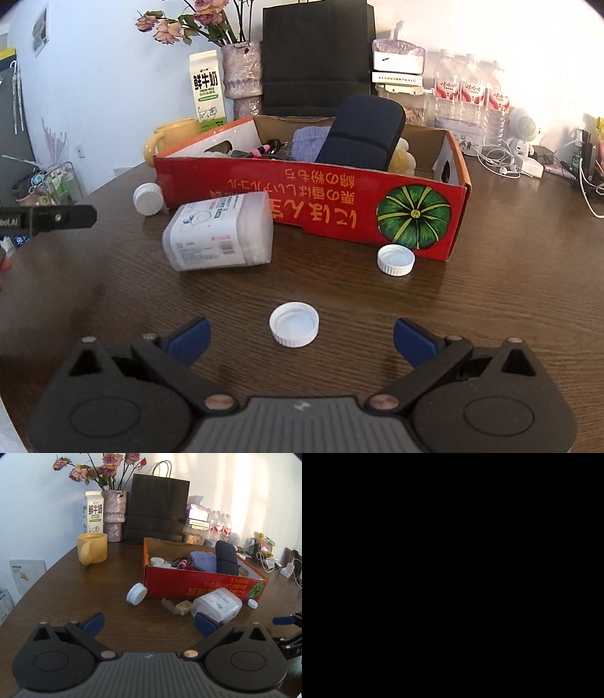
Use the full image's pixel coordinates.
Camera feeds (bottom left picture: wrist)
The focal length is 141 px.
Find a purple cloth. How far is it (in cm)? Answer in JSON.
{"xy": [203, 560], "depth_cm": 36.2}
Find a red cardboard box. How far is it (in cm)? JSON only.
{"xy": [203, 583], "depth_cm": 26.5}
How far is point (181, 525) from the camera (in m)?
0.597
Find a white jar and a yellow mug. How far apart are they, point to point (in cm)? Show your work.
White jar: at (136, 593), depth ~ 23.9 cm
Yellow mug: at (92, 548), depth ~ 36.8 cm
Offset across the image ~ 17.8 cm
Depth offset = 36.8 - 23.9 = 12.9 cm
Total distance = sqrt(offset across the image**2 + depth offset**2) = sqrt(17.8**2 + 12.9**2) = 22.0 cm
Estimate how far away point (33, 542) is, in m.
0.666
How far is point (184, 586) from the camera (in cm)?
26.8
